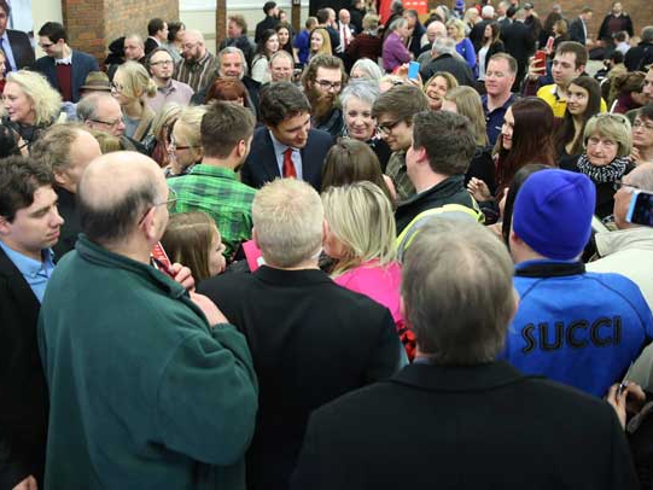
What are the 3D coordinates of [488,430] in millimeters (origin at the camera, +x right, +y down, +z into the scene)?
(314, 359, 1438)

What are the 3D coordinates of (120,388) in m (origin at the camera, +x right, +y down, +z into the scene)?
(-0.51, 0.35, 1.84)

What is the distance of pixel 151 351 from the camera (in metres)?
1.80

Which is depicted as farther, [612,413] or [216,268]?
[216,268]

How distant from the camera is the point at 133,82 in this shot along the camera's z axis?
5.67 meters

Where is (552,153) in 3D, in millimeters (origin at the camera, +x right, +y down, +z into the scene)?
(1341, -541, 4410)

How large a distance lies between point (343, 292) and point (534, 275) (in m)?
0.58

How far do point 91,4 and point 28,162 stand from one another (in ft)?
29.2

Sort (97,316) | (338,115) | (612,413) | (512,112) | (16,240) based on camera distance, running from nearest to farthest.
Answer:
(612,413), (97,316), (16,240), (512,112), (338,115)

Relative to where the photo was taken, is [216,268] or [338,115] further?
[338,115]

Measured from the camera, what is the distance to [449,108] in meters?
5.24

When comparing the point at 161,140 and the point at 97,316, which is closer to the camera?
the point at 97,316

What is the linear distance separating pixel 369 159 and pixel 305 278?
1488mm

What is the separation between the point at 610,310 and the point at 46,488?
5.57 ft

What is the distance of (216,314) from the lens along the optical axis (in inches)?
79.8

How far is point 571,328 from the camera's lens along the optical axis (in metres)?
2.15

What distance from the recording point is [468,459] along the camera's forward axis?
1.43 meters

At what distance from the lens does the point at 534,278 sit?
222 centimetres

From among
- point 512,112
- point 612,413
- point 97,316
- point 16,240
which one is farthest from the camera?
point 512,112

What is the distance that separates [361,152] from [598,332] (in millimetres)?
1617

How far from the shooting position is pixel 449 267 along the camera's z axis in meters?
1.54

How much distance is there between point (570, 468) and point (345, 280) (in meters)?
1.17

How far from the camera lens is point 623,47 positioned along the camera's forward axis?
14541 mm
